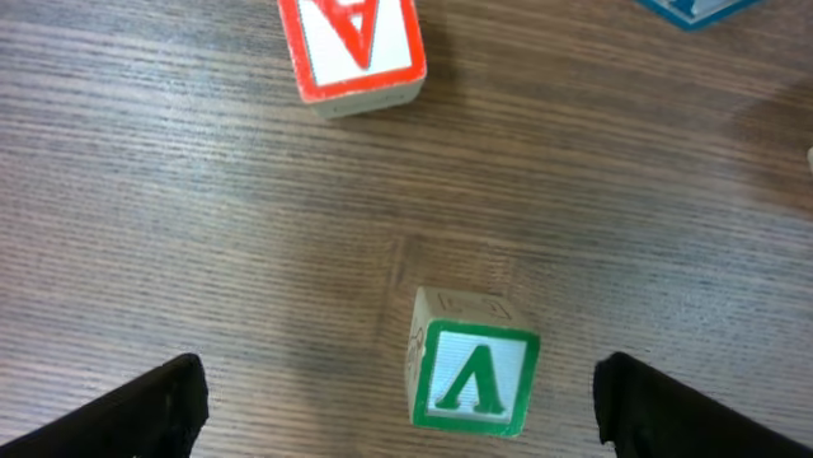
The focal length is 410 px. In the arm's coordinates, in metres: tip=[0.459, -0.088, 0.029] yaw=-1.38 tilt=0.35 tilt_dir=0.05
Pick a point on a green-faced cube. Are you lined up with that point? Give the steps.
Green-faced cube: pixel (473, 355)
Spot straight below the gripper: (398, 321)
Error right in the picture ≈ 0.018 m
Error up in the picture ≈ 0.002 m
Picture right, in the arm's axes = (cos(yaw), sin(yaw)) = (cos(-1.38), sin(-1.38)) = (0.190, -0.982)
Picture up, in the arm's axes = (-sin(yaw), cos(yaw)) = (0.982, 0.190)
Move = error right × picture right + error up × picture up = 0.018 × (0.190, -0.982) + 0.002 × (0.982, 0.190) = (0.005, -0.017) m
Target = tip + move = (0.459, -0.088) + (0.005, -0.017) = (0.464, -0.105) m
Length of the move = √(0.005² + (-0.017)²) = 0.018 m
Lined up (within 0.02 m)? 0.018 < 0.02, so yes
